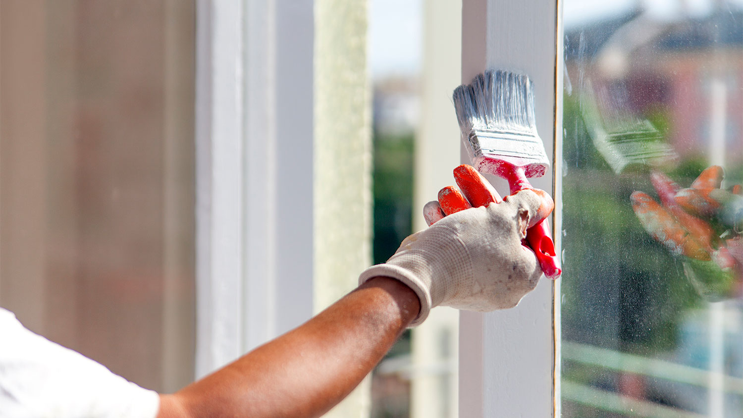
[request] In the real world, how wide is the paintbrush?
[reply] I'd put it at 2.6 inches.
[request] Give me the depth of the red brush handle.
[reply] Estimated at 21.8 inches.
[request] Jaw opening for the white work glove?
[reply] 4.2 inches or so.
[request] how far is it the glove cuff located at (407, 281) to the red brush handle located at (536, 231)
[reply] About 5.3 inches, straight-line.
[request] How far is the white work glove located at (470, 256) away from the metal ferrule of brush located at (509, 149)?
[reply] That's roughly 4.6 inches.
